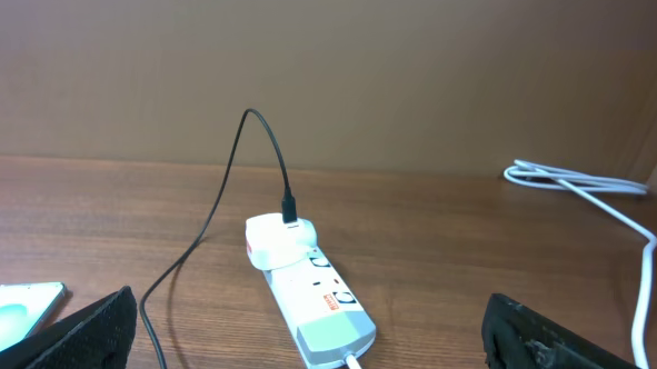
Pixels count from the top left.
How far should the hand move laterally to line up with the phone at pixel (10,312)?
Close to 26.5 centimetres to the left.

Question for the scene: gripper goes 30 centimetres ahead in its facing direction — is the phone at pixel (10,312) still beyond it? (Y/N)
N

